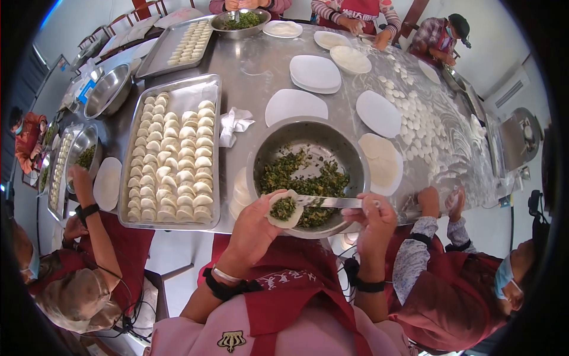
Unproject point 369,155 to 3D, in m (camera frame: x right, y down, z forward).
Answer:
(0.268, -0.045, 0.496)

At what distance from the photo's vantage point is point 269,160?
472mm

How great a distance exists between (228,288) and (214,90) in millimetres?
569

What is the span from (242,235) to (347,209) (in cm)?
18.2

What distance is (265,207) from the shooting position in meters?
0.29

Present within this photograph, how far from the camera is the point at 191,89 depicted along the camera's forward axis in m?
0.55

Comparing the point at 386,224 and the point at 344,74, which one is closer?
the point at 386,224

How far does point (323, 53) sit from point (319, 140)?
489 millimetres

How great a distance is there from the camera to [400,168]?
1.610 ft

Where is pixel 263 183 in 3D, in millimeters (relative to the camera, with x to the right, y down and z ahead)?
(-37, 29, 426)

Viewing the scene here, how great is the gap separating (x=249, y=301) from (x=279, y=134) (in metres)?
0.37

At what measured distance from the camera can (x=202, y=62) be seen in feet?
2.08

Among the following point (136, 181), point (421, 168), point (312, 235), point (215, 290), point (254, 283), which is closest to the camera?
point (215, 290)

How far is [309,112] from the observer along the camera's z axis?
52.4 cm

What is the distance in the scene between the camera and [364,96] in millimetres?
579

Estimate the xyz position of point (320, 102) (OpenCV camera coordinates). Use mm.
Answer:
(127, -215, 535)

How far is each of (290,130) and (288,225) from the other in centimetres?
24.4

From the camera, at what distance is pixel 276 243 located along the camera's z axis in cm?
47.9

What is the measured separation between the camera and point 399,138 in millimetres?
557

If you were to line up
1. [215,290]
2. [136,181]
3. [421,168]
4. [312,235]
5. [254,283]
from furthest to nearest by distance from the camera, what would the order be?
[421,168]
[136,181]
[312,235]
[254,283]
[215,290]

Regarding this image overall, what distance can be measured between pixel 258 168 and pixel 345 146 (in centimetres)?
23.2

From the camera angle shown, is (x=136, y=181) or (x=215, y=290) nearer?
(x=215, y=290)

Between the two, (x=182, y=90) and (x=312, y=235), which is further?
(x=182, y=90)
